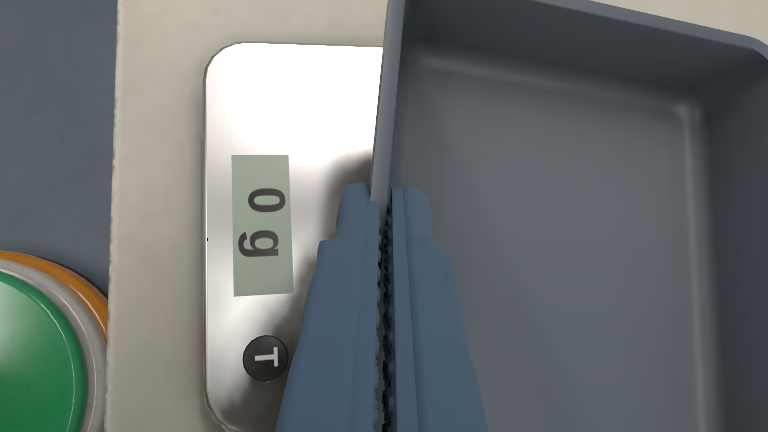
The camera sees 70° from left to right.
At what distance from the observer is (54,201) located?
935 mm

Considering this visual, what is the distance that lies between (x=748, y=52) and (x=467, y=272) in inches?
5.07

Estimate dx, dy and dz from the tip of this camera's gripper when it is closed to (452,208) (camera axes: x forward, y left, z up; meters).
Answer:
(0.025, -0.024, 0.001)

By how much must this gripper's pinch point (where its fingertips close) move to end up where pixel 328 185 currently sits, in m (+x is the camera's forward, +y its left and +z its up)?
(0.071, 0.024, 0.012)

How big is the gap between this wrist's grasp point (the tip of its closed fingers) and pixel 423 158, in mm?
36

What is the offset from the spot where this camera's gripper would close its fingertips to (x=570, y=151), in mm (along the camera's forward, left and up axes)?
(40, -71, 23)

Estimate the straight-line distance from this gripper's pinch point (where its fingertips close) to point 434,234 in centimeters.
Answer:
2.9

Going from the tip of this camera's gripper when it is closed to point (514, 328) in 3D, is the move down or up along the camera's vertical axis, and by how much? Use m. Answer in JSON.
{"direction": "down", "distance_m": 0.040}

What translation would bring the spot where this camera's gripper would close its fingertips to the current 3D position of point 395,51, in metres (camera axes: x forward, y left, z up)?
(-0.003, -0.004, 0.048)

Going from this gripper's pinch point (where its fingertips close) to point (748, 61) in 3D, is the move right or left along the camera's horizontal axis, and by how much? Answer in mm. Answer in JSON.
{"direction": "right", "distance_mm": 133}

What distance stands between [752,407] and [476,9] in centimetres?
16.2

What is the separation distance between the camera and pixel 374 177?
155mm

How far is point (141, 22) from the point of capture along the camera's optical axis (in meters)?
0.258

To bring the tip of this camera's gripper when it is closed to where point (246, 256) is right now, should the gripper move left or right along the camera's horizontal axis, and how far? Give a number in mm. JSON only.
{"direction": "left", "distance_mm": 56}

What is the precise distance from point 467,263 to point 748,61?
0.127 meters

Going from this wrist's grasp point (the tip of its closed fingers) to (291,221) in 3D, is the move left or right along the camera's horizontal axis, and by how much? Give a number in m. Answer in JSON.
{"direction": "left", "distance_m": 0.039}

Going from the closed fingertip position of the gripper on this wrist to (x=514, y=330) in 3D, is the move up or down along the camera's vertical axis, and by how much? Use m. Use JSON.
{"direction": "down", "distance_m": 0.041}

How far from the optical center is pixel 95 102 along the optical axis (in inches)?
38.82

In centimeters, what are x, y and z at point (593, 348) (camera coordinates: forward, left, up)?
(19.3, -7.4, -4.7)

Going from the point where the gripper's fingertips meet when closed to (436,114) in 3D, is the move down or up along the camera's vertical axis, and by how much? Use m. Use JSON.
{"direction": "up", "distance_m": 0.035}
